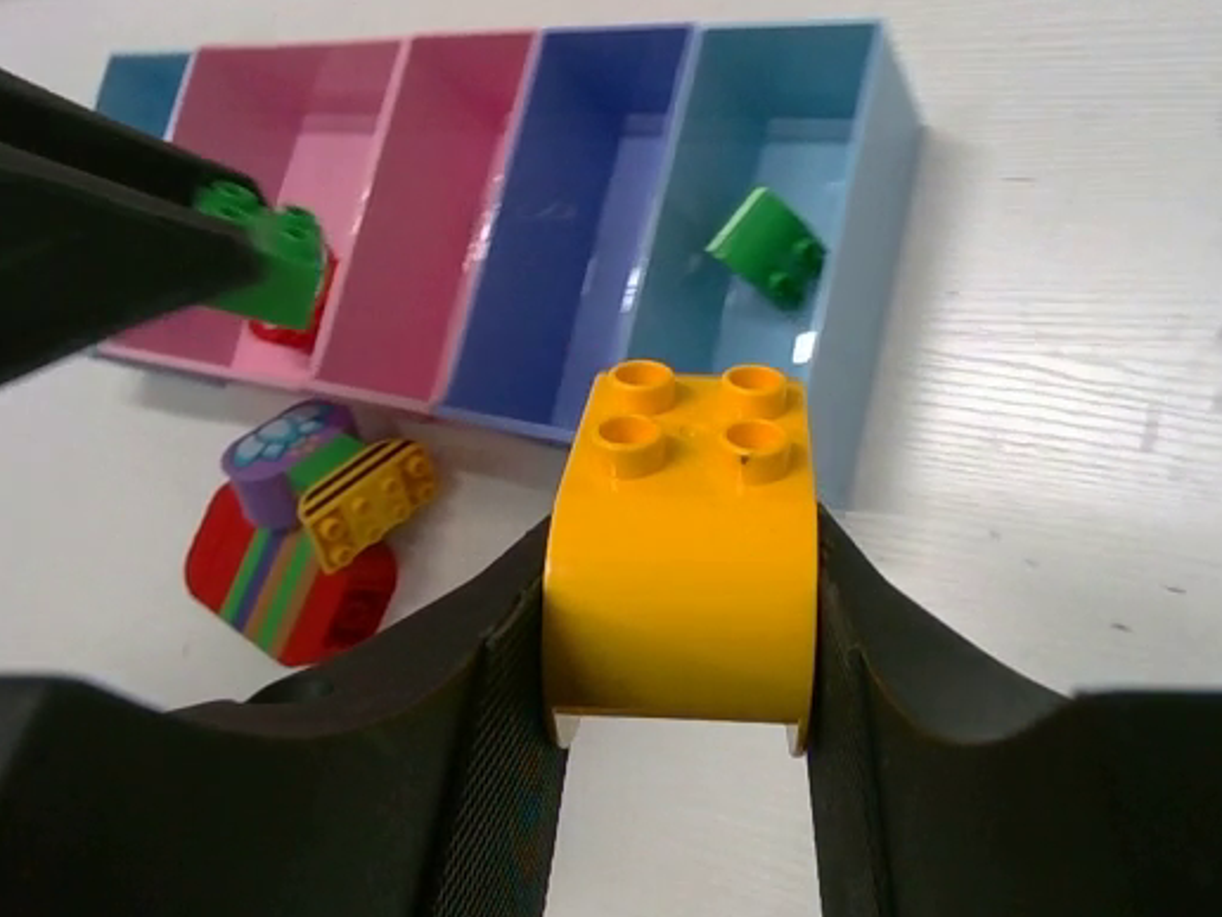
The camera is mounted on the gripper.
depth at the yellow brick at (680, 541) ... 108 millimetres
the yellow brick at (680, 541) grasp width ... 31 millimetres
